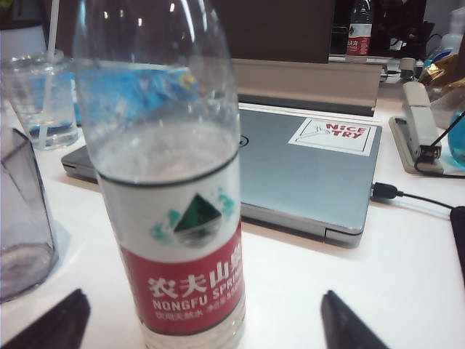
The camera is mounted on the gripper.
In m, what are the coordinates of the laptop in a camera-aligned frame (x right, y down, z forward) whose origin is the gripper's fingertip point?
(0.081, -0.043, 0.240)

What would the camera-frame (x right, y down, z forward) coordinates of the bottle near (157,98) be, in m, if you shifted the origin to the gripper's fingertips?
(-0.018, -0.063, 0.018)

